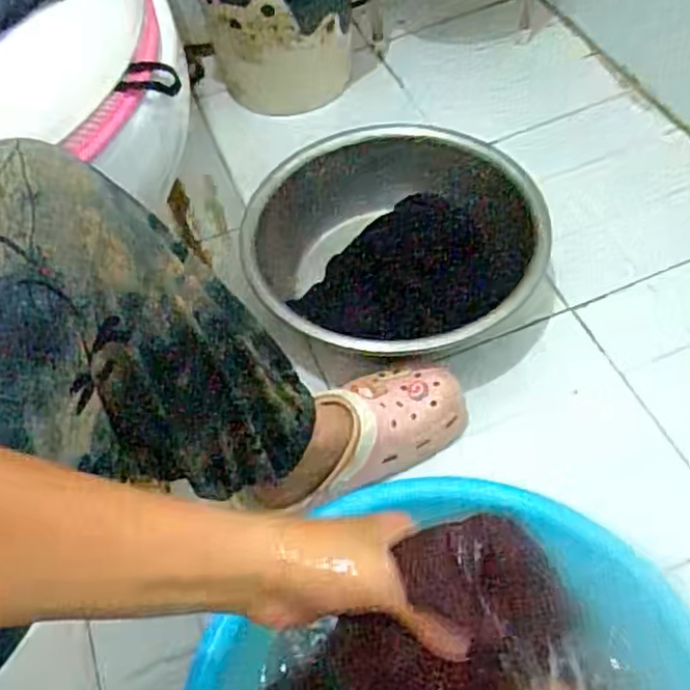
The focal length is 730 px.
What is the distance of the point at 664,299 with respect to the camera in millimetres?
857

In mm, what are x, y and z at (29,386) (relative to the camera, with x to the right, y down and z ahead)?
(-157, 21, 362)

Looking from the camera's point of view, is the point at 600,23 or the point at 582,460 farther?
the point at 600,23

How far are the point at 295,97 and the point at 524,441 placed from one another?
24.41 inches

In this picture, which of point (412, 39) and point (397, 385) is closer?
point (397, 385)

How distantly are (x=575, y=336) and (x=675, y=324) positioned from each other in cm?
11.2

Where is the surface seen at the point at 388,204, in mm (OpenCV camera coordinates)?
(55, -177, 918)

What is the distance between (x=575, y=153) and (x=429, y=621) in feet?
2.82

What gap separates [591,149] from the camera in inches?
40.94

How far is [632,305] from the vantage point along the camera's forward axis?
2.811 feet

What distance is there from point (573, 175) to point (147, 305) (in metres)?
0.79

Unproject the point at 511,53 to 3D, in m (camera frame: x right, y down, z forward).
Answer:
(0.265, -0.466, 1.163)

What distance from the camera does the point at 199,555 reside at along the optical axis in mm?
320

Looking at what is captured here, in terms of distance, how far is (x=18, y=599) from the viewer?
0.29 meters

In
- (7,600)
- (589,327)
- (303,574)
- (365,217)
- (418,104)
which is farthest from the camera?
(418,104)

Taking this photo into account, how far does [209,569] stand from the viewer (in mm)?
323

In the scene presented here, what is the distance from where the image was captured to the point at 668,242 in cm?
91.0

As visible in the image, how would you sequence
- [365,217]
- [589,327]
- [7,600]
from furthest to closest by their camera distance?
[365,217] > [589,327] > [7,600]

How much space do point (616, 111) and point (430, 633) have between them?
3.056ft

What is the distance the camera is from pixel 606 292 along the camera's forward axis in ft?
2.90

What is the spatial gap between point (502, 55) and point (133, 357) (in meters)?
0.95

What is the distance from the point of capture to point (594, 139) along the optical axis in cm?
104.5

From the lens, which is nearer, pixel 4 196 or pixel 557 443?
pixel 4 196
